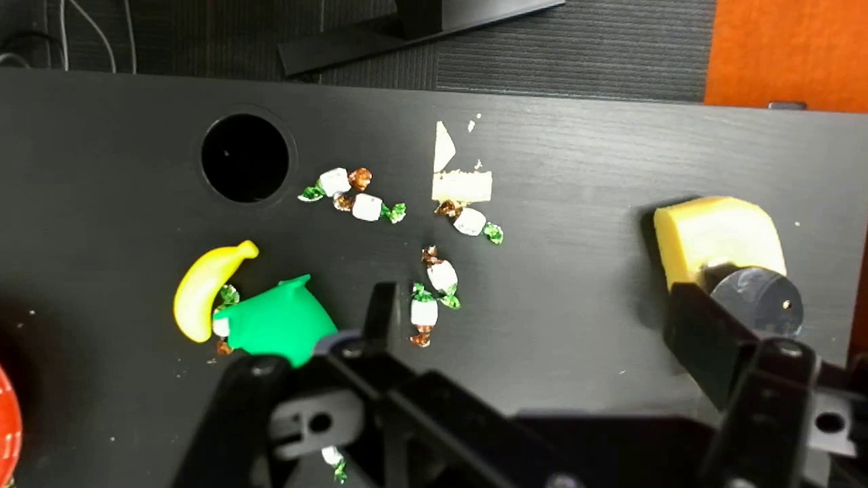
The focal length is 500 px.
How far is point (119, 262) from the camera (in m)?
0.426
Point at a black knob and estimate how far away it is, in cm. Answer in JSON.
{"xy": [758, 300], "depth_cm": 35.3}
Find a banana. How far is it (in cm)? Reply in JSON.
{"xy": [204, 293], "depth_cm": 41.3}
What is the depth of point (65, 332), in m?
0.435
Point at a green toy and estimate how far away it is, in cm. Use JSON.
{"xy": [276, 324], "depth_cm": 38.0}
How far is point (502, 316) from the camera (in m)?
0.440
